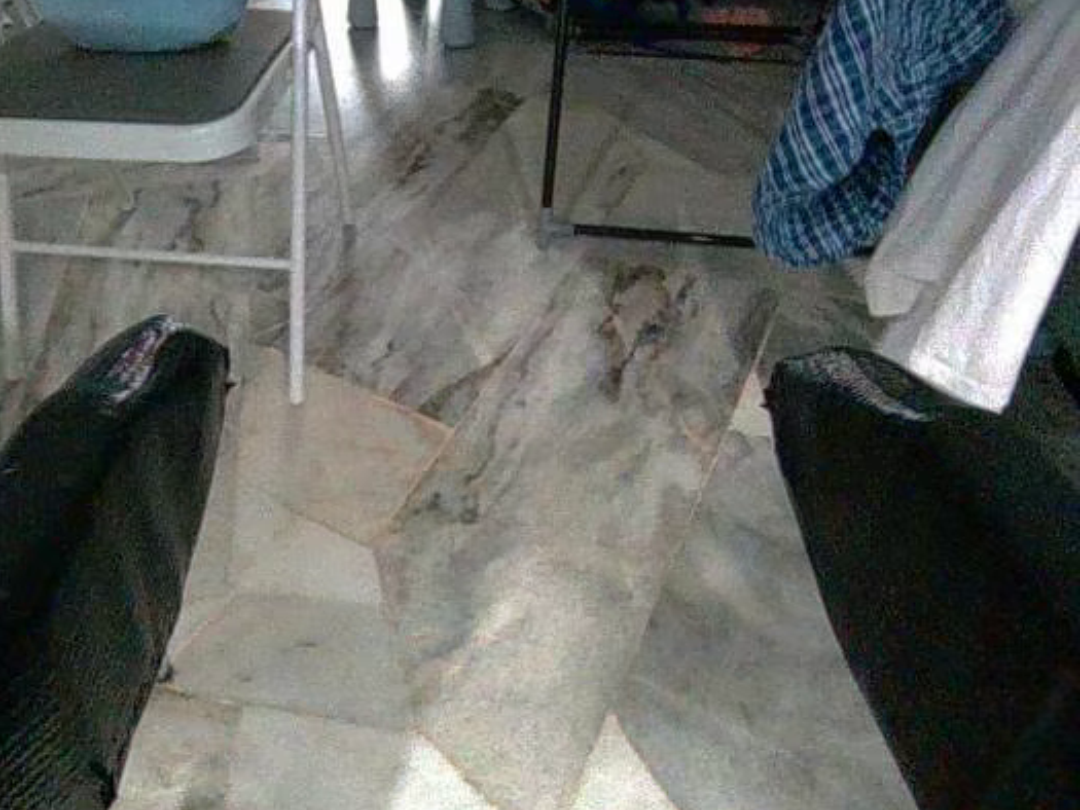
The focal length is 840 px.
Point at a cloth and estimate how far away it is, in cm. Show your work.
Pixel: (918, 21)
Edge pixels: (835, 6), (971, 74)
Apparent span = √((971 - 835)² + (74 - 6)²) = 152 px
Actual span ≈ 12.3 cm
Depth = focal length · actual span / apparent span = 840 · 12.3 / 152 = 68.0 cm
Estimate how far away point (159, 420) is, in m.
0.07
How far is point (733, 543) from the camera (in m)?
0.92
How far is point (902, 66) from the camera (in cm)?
69.3
